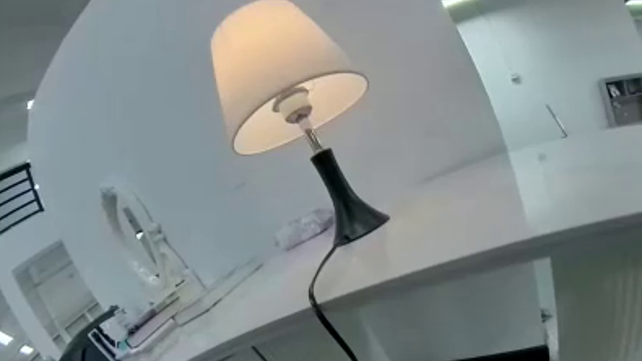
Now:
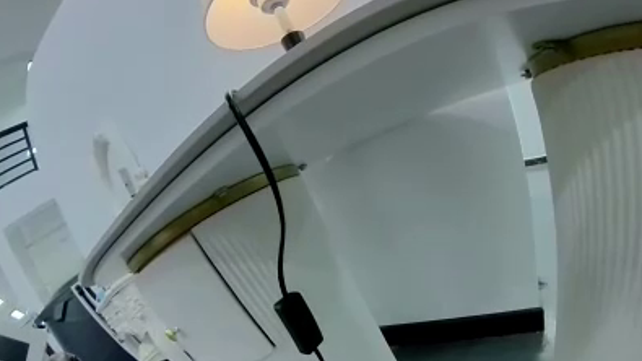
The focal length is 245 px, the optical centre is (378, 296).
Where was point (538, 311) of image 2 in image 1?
[543, 348]
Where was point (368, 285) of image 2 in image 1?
[385, 332]
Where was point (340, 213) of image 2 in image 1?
hidden
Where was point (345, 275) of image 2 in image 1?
[373, 343]
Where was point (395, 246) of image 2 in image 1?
[410, 300]
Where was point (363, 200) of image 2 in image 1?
hidden
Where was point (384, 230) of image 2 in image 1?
hidden
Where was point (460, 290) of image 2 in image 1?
[471, 335]
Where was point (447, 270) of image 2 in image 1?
[459, 319]
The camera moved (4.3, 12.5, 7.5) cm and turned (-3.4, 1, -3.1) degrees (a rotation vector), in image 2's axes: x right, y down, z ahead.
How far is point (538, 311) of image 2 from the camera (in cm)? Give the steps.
Match in image 1: (543, 348)
Lens distortion: too large to triangulate
Estimated depth ≈ 72.9 cm
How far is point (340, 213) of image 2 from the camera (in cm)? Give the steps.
Match in image 1: hidden, so can't triangulate
Estimated depth ≈ 74.3 cm
